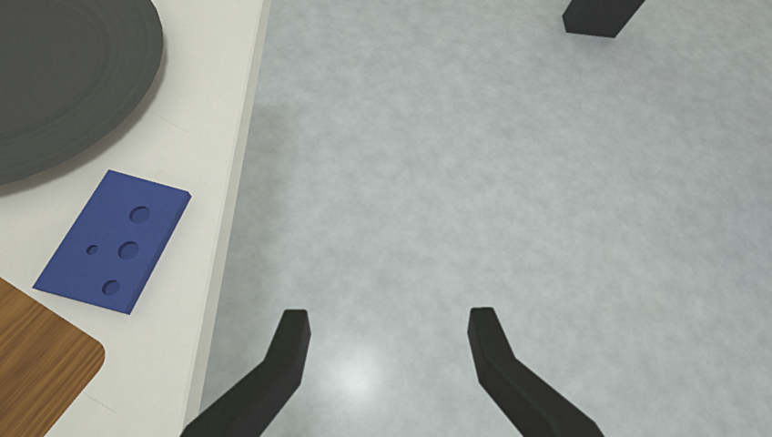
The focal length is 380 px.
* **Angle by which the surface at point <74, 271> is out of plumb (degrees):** 90
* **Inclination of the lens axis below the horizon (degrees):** 66
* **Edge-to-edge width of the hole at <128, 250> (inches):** 0.5
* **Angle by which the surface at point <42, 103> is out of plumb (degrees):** 90
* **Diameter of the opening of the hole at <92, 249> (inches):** 0.3
